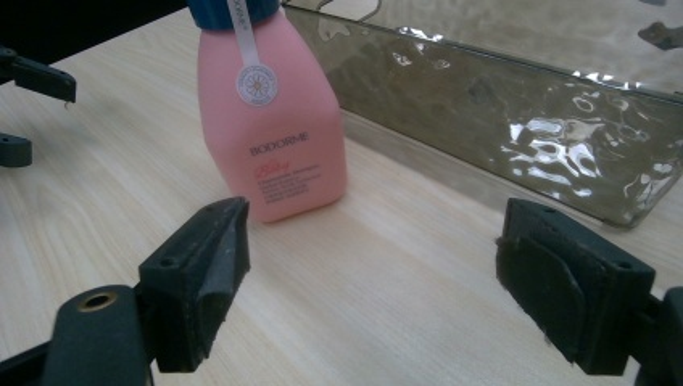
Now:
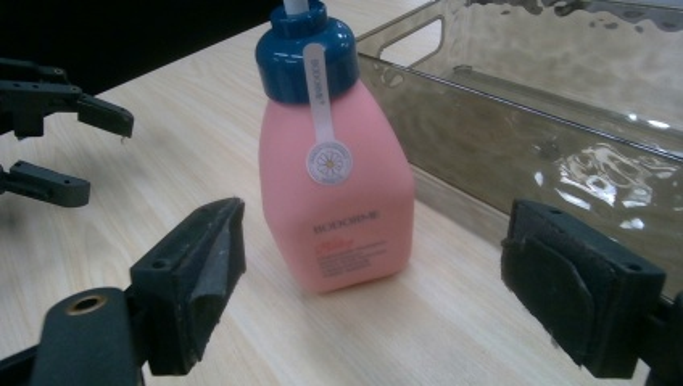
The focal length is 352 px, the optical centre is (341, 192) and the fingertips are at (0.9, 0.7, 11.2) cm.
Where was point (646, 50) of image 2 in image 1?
[551, 3]
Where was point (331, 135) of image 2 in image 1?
[256, 59]
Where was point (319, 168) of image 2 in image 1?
[248, 89]
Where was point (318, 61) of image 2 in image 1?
out of view
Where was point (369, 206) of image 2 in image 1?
[299, 127]
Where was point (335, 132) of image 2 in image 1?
[260, 56]
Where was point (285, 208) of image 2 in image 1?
[222, 130]
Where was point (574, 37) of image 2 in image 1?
out of view
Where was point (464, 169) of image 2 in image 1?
[398, 113]
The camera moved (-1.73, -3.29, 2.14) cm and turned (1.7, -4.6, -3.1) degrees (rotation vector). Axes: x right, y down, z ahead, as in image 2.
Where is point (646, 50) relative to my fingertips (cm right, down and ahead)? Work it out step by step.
Same point in image 1: (551, 3)
Lens distortion: small
Without the rotation = (551, 3) rotated by (-1.7, 4.6, 3.1) degrees = (598, 19)
Shift in x = 598 − 646 = -48 px
Pixels from centre = 598 − 341 = 257 px
Depth = (focal length × move right − pixels from centre × move ahead) ÷ shift = (352 × (-1.73) − 257 × 2.14) ÷ (-48) = (-608.96 − 549.98) ÷ (-48) = -1158.94 ÷ (-48) = 24.1 cm
Right of the camera ≈ 21.1 cm
Down from the camera ≈ -9.9 cm
From the fingertips = (right, down, depth) − fingertips = (21.1, -9.9, 24.1) − (0.9, 0.7, 11.2) = (20.2, -10.6, 12.9) cm
Is that point where the fingertips would close? no
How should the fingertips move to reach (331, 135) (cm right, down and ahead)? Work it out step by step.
Same point in image 1: (256, 59)
Lens distortion: small
Without the rotation = (256, 59) rotated by (-1.7, 4.6, 3.1) degrees = (293, 69)
Shift in y = 69 − 135 = -66 px
Pixels from centre = 69 − 192 = -123 px
Depth = (focal length × move down − pixels from centre × move ahead) ÷ shift = (352 × (-3.29) − (-123) × 2.14) ÷ (-66) = (-1158.08 − (-263.22)) ÷ (-66) = -894.86 ÷ (-66) = 13.6 cm
Right of the camera = (x − centre x) × depth ÷ focal length = (331 − 341) × 13.6 ÷ 352 = -0.4 cm
Down from the camera = (y − centre y) × depth ÷ focal length = (135 − 192) × 13.6 ÷ 352 = -2.2 cm
From the fingertips = (right, down, depth) − fingertips = (-0.4, -2.2, 13.6) − (0.9, 0.7, 11.2) = (-1.3, -2.9, 2.4) cm
Is that point where the fingertips would close? no
